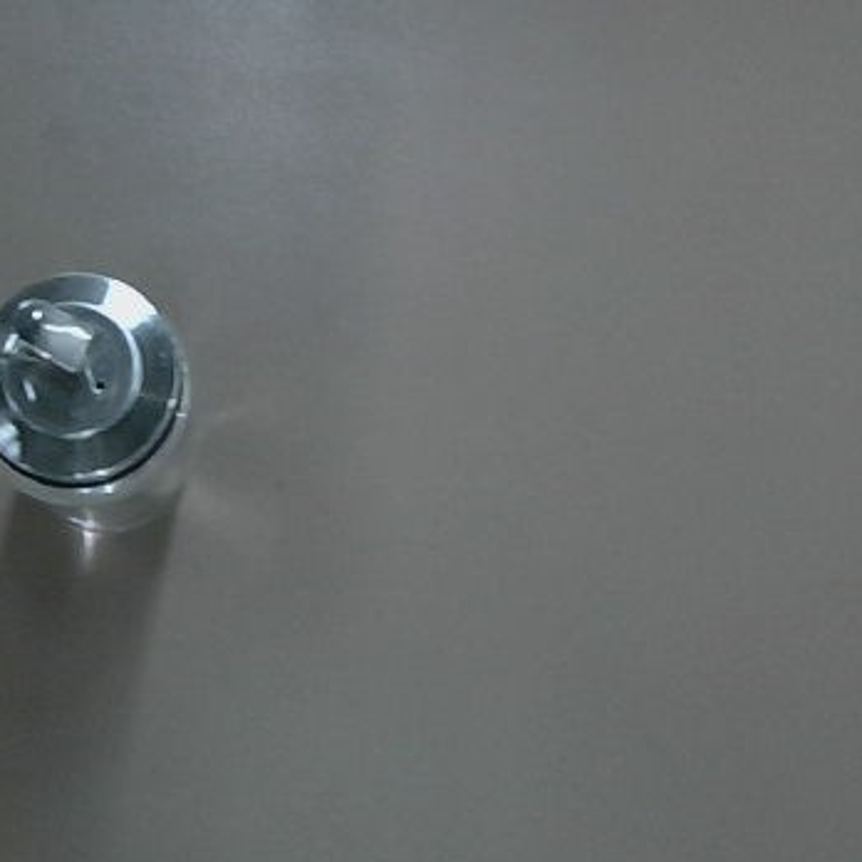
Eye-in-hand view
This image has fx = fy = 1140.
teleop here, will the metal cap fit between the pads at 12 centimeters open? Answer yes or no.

Yes.

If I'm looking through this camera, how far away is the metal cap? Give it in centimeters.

Approx. 30.3 centimeters.

